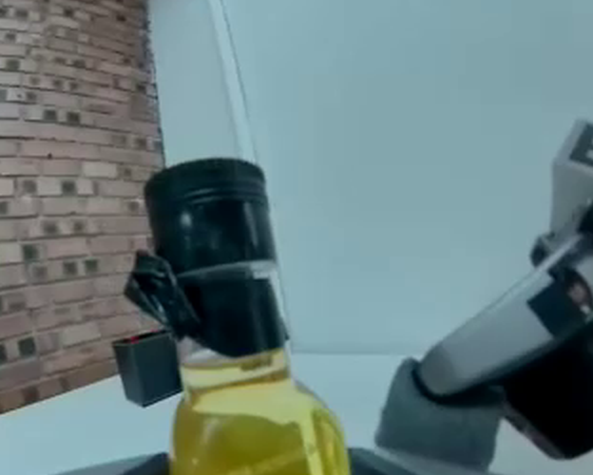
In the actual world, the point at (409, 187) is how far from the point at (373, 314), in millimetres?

253

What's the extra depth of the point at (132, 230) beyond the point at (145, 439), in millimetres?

529

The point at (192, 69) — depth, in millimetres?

883

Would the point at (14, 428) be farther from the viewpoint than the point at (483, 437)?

yes

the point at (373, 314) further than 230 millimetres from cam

yes

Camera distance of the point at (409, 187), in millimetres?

542

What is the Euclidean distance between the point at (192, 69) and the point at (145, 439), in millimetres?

1032

